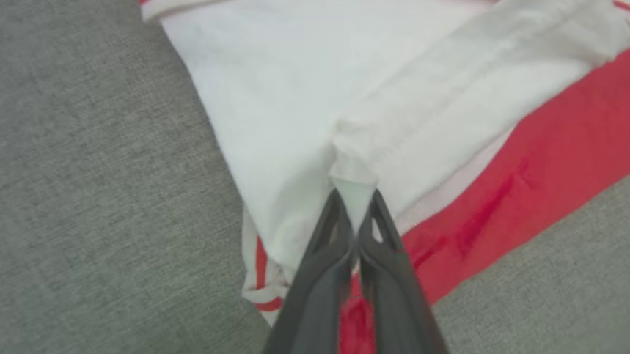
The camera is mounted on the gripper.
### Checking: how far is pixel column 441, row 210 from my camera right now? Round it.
About 13 cm

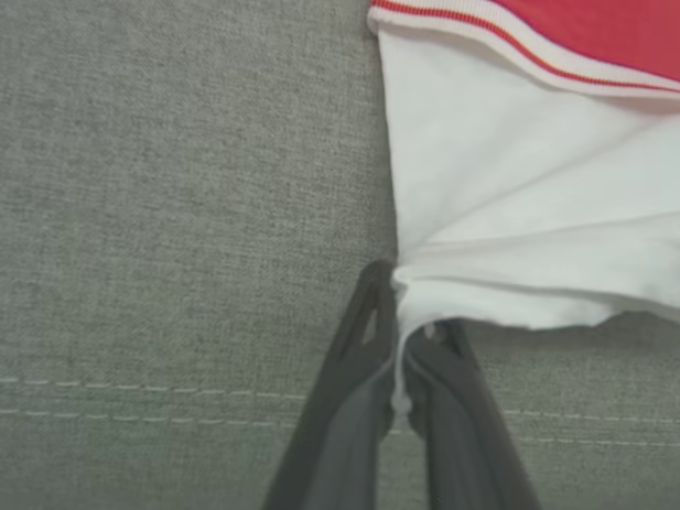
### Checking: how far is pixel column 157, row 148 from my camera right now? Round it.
About 14 cm

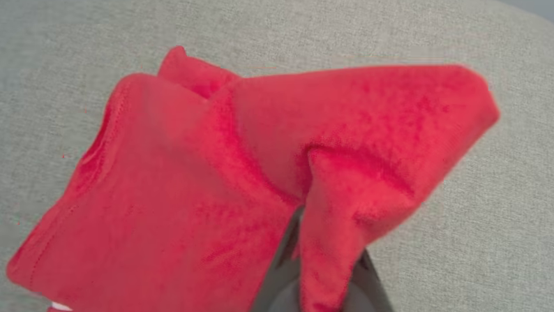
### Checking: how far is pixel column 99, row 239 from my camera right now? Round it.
About 19 cm

